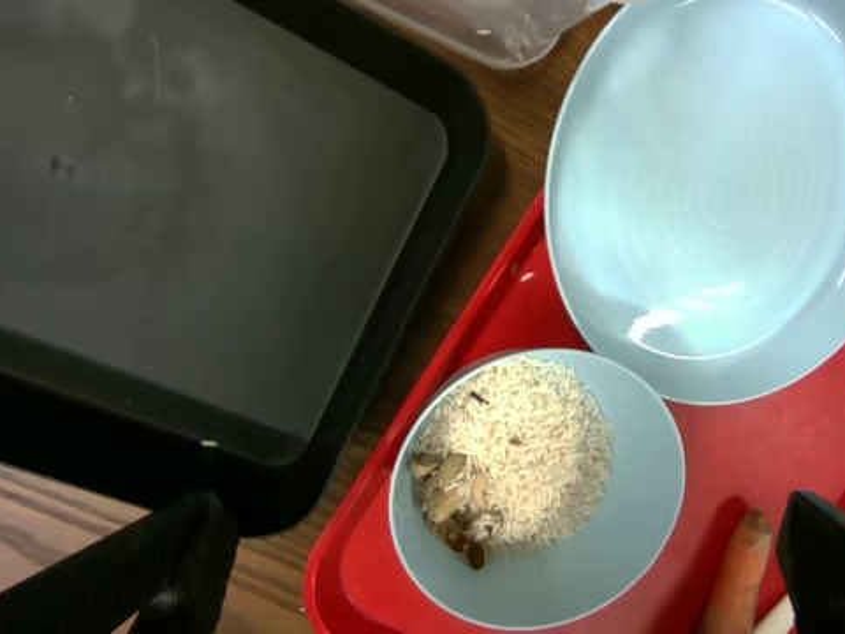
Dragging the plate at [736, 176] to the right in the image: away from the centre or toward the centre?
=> away from the centre
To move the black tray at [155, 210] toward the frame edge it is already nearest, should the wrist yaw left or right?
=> right
